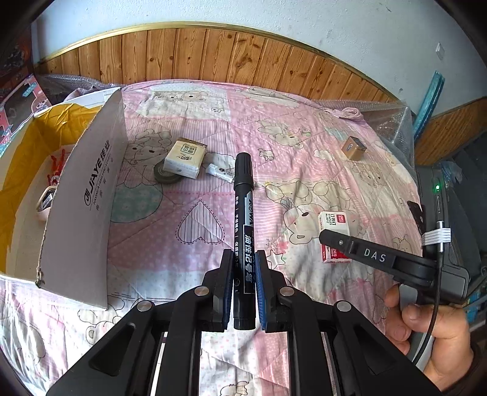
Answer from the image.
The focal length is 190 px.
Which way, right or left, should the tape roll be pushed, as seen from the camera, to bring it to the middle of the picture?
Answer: right
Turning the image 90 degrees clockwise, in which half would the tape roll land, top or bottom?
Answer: top
